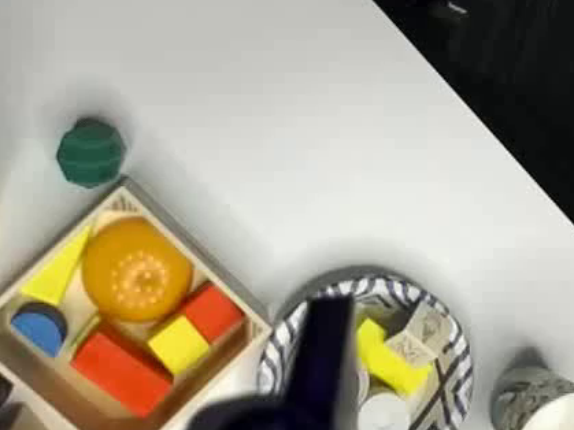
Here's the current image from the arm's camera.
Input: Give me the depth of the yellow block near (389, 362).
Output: 27.1 inches.
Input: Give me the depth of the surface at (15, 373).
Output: 25.3 inches.
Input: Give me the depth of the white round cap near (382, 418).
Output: 27.1 inches.
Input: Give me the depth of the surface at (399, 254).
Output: 28.3 inches.
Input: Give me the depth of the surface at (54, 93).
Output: 26.7 inches.
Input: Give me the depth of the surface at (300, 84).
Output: 27.3 inches.
